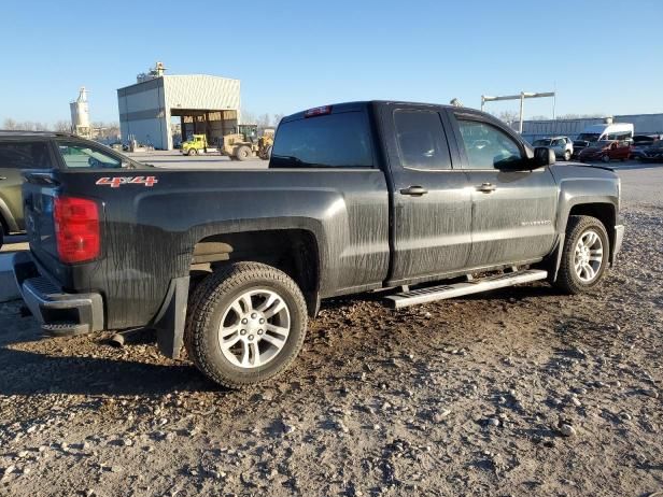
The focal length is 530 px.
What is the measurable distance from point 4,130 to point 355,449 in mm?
7597

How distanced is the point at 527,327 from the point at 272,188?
2754 millimetres

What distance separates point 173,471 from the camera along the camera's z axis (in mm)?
2698

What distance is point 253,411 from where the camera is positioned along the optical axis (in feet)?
11.0

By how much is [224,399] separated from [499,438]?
175 cm

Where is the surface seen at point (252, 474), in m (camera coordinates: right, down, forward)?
(-0.40, 1.16, 2.67)

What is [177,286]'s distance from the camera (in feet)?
10.8

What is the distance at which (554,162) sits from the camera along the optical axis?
17.0 feet

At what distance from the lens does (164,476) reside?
2662 mm

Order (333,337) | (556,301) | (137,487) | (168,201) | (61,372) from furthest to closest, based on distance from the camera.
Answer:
(556,301), (333,337), (61,372), (168,201), (137,487)

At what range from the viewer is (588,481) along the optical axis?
260 centimetres

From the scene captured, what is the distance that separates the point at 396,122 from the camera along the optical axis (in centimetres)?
437

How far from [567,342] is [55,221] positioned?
13.0 feet

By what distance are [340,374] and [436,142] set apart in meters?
2.14

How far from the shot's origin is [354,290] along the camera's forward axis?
4113 mm

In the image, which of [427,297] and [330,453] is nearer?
[330,453]

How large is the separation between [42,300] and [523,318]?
4064mm

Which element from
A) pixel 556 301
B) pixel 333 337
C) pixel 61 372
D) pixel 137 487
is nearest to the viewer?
pixel 137 487

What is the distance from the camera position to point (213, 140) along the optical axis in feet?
239

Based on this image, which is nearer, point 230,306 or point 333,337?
point 230,306

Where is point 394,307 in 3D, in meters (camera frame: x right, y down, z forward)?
(0.49, 0.45, 4.07)

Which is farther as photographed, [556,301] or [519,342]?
[556,301]

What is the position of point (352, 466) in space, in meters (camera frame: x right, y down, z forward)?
(0.11, 1.14, 2.74)
